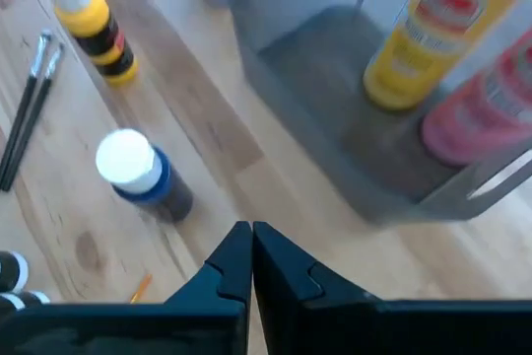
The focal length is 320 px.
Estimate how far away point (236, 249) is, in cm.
8.0
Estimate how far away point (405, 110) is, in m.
0.247
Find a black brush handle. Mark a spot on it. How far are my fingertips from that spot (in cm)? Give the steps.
Where the fingertips would meet: at (255, 231), depth: about 10.9 cm
Black brush handle: at (39, 100), depth: about 27.2 cm
Forward = object depth - fingertip depth = 27.2 - 10.9 = 16.3 cm
Right of the fingertips: about -17.0 cm
Down from the fingertips: about -8.5 cm
Straight-line distance = sqrt(forward^2 + right^2 + down^2) = sqrt(16.3^2 + (-17.0)^2 + (-8.5)^2) = 25.0 cm
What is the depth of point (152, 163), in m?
0.152
